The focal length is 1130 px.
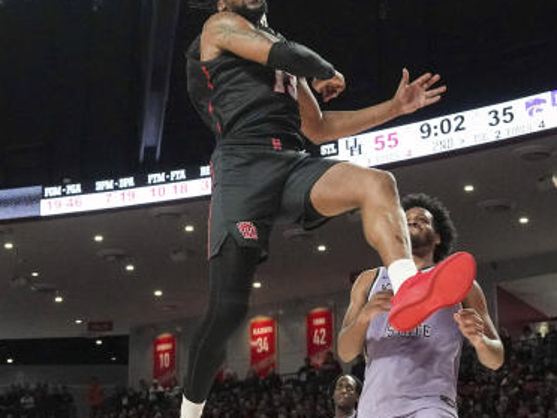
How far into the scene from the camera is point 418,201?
5233mm

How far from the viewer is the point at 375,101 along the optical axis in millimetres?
19743

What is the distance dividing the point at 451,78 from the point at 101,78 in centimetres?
690

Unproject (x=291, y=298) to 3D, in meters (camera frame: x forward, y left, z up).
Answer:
(26.70, -0.29, -2.14)

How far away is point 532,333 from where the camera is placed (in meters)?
23.9

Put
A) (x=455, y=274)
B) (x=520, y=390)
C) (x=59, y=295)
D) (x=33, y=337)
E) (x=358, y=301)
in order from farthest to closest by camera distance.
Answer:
(x=33, y=337) → (x=59, y=295) → (x=520, y=390) → (x=358, y=301) → (x=455, y=274)

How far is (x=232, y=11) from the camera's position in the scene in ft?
13.5

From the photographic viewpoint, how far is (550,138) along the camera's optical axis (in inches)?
662

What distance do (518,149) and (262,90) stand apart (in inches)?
536

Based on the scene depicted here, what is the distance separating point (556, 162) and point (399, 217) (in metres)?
14.8

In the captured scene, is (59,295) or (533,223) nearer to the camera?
(533,223)

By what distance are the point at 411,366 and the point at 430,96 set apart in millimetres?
1347

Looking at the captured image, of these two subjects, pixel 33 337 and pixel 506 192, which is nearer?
pixel 506 192

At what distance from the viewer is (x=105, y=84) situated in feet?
72.1

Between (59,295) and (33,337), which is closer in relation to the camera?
(59,295)

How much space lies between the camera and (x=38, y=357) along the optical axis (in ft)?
112

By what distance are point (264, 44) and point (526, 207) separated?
680 inches

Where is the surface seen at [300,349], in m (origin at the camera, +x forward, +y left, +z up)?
(26.20, -0.50, -3.28)

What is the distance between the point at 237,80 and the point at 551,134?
1292cm

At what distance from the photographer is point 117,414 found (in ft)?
82.0

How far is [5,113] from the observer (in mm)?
22634

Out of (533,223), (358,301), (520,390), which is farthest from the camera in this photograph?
(533,223)

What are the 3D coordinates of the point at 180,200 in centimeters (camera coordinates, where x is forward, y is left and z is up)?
(1874, 164, 15)
